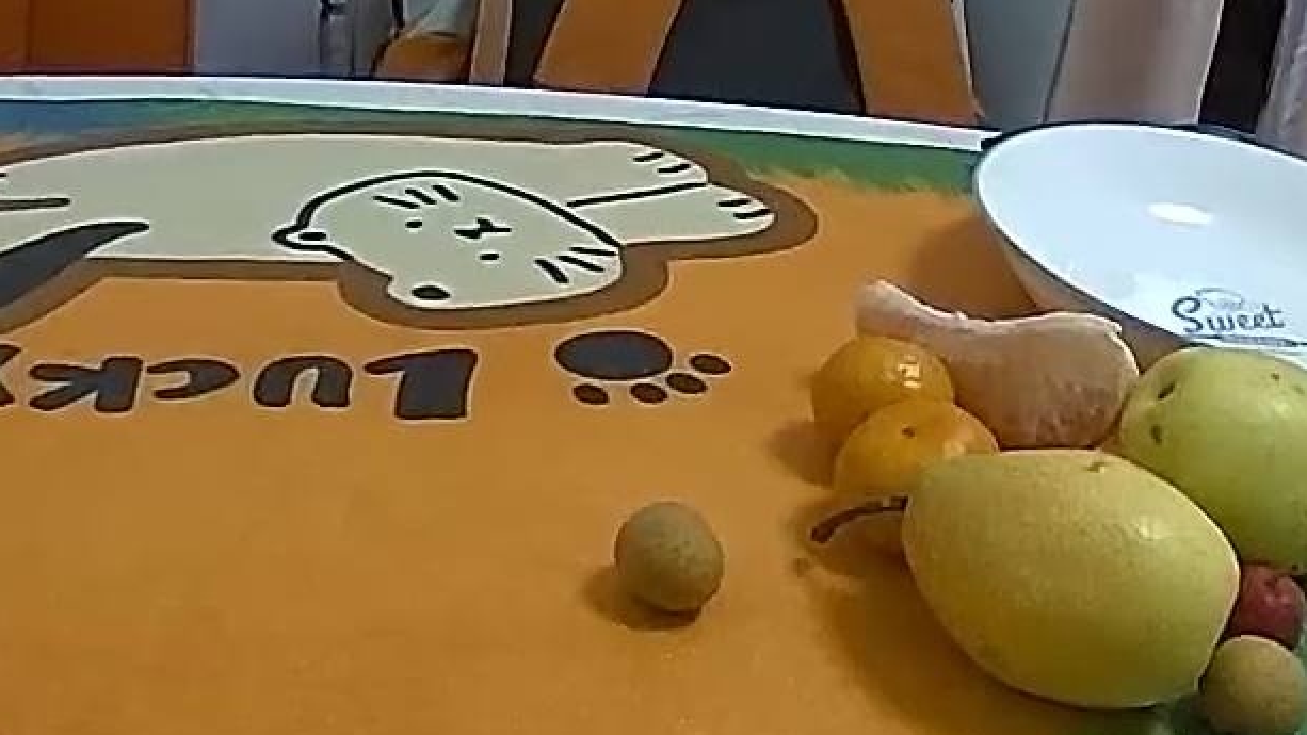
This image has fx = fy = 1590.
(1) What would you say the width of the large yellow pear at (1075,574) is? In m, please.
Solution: 0.081 metres
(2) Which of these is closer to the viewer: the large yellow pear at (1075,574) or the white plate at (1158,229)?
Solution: The large yellow pear
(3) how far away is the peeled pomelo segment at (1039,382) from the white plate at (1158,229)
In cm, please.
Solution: 19.7 centimetres
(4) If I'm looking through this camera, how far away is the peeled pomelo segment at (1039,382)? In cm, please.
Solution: 44.6 centimetres
